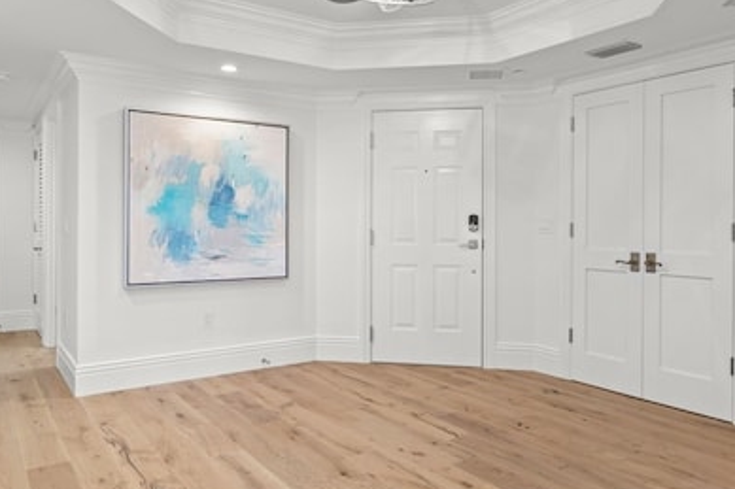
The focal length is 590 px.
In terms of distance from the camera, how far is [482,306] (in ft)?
15.8

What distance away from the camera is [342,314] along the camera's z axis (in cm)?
503

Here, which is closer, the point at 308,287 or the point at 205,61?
the point at 205,61

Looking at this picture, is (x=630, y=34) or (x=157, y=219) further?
(x=157, y=219)

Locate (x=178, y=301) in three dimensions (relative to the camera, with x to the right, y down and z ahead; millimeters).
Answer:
(-1384, 411, 4360)

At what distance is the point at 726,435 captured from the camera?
3.33 meters

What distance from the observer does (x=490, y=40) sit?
3923 millimetres

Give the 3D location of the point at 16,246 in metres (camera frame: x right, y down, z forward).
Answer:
(-3.76, 0.01, 6.36)

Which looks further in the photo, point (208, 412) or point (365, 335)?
point (365, 335)

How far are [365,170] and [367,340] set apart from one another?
1.42 meters

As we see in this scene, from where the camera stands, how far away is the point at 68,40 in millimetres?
3529

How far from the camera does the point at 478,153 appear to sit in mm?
4771

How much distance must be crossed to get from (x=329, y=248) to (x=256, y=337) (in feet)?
3.12

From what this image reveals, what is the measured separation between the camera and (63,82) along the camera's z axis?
14.1 feet

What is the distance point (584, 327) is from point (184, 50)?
3397mm

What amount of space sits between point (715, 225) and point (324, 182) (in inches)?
114

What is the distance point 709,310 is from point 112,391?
391 cm

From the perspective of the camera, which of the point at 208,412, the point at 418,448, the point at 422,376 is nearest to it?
the point at 418,448

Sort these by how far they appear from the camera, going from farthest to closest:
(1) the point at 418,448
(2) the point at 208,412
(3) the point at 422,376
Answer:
(3) the point at 422,376, (2) the point at 208,412, (1) the point at 418,448

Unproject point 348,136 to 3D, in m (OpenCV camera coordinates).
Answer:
(-0.16, -0.91, 4.96)

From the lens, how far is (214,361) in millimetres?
4496

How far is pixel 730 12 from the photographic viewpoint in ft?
10.0

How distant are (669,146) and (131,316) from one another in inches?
150
